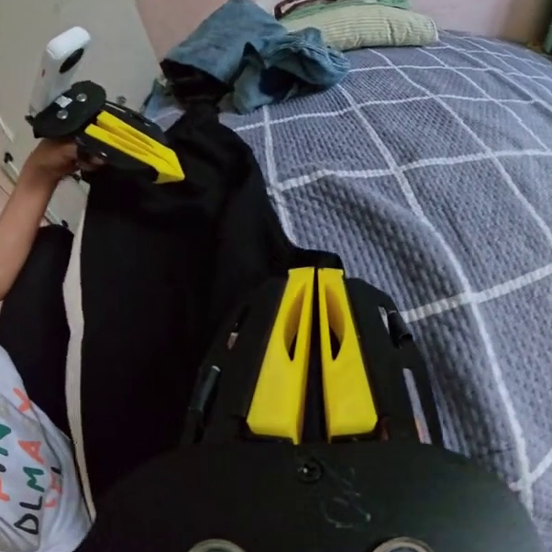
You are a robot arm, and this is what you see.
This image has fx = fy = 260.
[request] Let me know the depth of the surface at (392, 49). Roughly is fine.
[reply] ~535 millimeters.
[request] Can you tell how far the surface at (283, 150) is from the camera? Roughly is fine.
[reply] ~374 millimeters.
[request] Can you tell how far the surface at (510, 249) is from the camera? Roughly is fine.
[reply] ~219 millimeters.
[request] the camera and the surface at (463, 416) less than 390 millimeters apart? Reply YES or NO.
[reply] YES.
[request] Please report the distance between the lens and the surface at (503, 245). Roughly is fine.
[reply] ~223 millimeters.
